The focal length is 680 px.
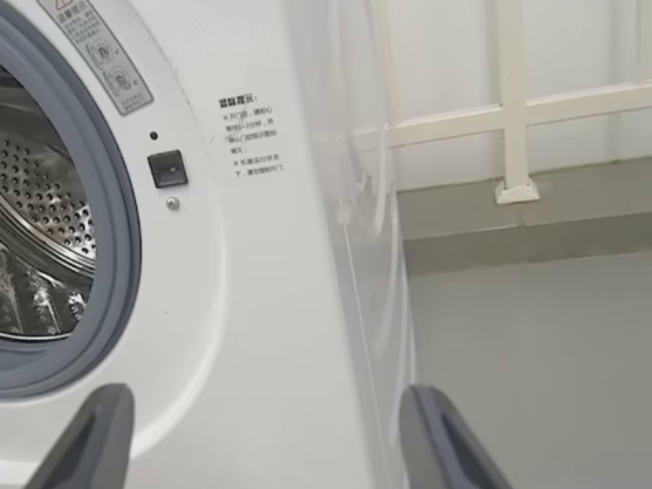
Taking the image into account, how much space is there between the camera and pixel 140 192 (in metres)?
0.408

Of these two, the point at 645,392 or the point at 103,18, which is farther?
the point at 645,392

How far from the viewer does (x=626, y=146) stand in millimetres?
1266

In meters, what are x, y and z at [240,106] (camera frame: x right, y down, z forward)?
(-0.047, -0.072, 0.360)

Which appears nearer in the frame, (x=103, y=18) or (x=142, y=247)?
(x=103, y=18)

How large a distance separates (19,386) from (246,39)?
326mm

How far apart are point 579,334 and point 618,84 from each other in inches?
17.56

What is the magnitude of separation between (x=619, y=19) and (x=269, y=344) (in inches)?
37.12

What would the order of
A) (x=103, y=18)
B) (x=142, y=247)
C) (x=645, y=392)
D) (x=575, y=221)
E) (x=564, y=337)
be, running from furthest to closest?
1. (x=575, y=221)
2. (x=564, y=337)
3. (x=645, y=392)
4. (x=142, y=247)
5. (x=103, y=18)

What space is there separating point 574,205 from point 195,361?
0.892 metres

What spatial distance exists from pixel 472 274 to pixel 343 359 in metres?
0.795

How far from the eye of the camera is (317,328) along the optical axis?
413mm

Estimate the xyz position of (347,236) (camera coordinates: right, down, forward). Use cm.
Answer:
(1.2, -0.4, 43.3)

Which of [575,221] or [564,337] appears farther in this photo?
[575,221]

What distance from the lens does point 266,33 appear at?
34.3 cm

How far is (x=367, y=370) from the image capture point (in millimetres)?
450

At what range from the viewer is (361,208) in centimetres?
50.7

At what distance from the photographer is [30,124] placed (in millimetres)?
700

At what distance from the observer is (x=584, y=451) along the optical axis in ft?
2.474

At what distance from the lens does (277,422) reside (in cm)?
44.9

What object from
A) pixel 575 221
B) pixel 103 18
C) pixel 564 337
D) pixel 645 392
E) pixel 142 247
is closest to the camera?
pixel 103 18

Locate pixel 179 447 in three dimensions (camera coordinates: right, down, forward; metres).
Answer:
(-0.108, 0.149, 0.474)

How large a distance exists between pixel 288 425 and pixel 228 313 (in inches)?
3.62
